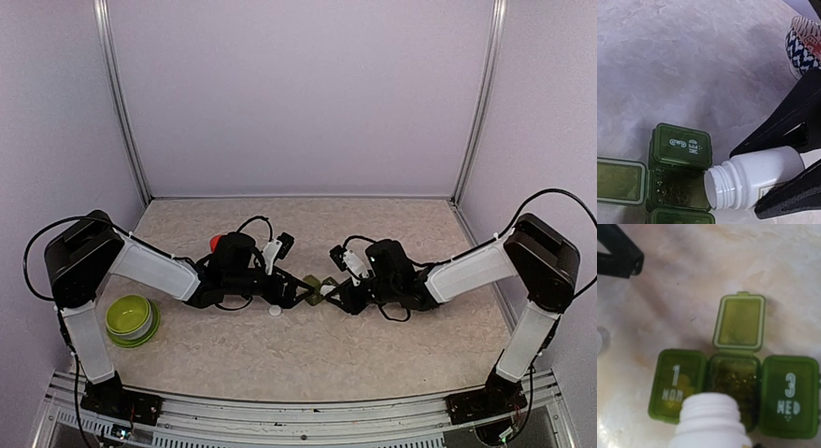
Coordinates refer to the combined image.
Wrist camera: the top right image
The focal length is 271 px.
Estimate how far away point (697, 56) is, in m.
0.278
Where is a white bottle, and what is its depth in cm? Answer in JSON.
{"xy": [735, 186], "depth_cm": 14.4}
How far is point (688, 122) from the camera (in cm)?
22.5
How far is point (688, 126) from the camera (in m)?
0.223
